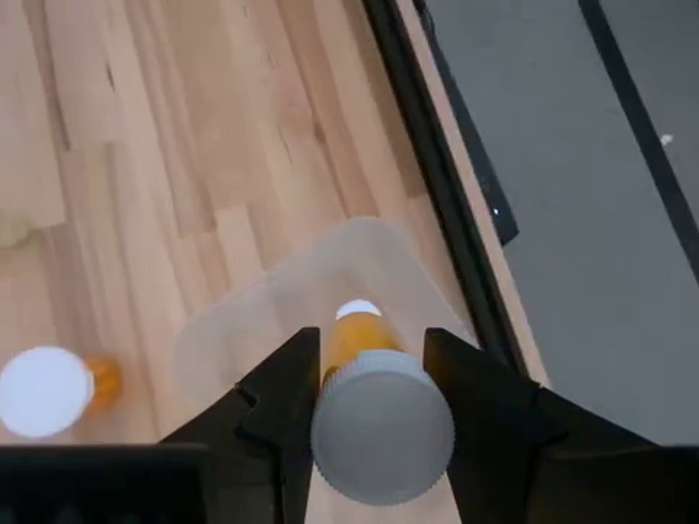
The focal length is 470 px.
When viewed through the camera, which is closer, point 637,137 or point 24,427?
point 24,427

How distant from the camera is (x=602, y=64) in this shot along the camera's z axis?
4.520 ft

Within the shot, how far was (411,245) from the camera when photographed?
34.7cm

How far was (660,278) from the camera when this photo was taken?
125.5cm

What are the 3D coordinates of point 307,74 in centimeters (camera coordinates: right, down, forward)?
(-3.3, -14.5, 36.6)

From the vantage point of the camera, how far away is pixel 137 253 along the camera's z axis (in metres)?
0.32

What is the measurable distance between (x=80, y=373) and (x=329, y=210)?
0.19m

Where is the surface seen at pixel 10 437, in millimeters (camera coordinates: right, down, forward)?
(-213, 110, 286)

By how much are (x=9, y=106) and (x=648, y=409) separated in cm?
137.8

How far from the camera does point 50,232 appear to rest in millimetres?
315

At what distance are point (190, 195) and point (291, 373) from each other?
283 millimetres

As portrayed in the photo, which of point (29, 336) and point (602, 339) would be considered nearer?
point (29, 336)

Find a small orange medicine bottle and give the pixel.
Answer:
(357, 345)

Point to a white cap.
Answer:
(358, 309)

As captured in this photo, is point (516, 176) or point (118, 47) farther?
point (516, 176)

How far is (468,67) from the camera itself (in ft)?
4.34

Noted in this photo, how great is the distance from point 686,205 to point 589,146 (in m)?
0.31

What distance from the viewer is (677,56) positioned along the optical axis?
1418 mm

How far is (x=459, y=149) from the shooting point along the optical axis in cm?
35.8
